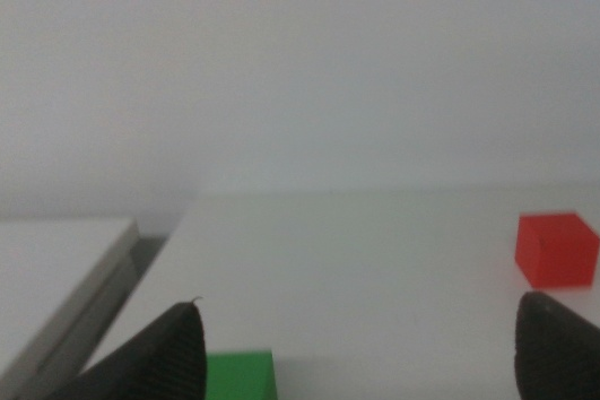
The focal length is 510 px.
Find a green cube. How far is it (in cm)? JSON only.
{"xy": [242, 379], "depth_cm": 29.4}
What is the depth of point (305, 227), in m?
0.56
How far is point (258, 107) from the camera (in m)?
0.61
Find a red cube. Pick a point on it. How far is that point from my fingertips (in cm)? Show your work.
Where the fingertips would meet: pixel (365, 328), depth ≈ 11.9 cm
Red cube: pixel (558, 242), depth ≈ 42.5 cm
Forward = object depth - fingertip depth = 42.5 - 11.9 = 30.6 cm
Right of the fingertips ≈ 17.0 cm
Down from the fingertips ≈ 0.2 cm
Total distance = √(forward² + right² + down²) = √(30.6² + 17.0² + 0.2²) = 35.0 cm
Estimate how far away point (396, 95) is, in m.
0.60
